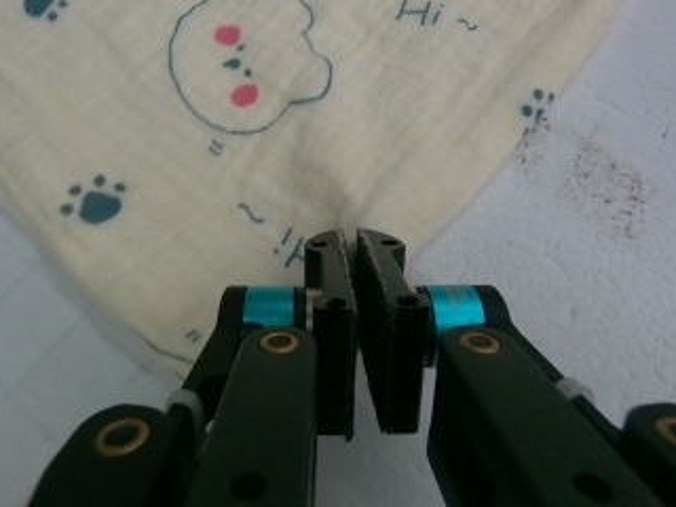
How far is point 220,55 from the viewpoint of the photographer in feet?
0.46

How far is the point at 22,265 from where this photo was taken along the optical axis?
0.11 m

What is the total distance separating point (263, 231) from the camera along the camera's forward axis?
121mm

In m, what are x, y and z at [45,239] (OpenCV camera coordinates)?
(-0.076, -0.004, 0.113)

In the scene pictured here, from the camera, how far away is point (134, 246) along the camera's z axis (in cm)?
11.6

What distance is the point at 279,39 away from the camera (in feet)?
0.47

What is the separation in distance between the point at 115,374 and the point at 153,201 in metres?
0.05

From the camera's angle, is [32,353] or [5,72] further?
[5,72]

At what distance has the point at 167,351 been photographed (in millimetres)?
107

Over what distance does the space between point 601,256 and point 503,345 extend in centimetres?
6.8

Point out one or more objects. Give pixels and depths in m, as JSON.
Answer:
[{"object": "cloth", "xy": [172, 136], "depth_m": 0.129}]

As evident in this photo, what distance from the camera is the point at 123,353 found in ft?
0.34

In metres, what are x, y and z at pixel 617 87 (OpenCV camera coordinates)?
(0.083, -0.050, 0.144)

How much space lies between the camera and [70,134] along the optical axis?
0.13 m

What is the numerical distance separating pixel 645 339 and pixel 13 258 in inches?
6.24

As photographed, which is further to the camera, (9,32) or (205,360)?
(9,32)

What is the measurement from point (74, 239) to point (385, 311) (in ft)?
0.28
